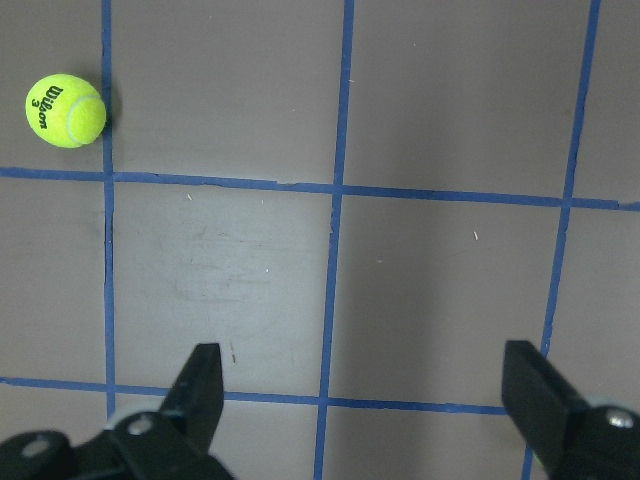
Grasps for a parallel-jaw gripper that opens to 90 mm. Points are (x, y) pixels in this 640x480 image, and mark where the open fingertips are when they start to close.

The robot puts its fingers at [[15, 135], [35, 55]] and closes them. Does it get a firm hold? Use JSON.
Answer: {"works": false, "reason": "misses"}

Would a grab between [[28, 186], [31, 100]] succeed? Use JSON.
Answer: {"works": false, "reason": "slips"}

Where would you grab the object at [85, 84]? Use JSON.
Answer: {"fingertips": [[66, 158], [75, 65]]}

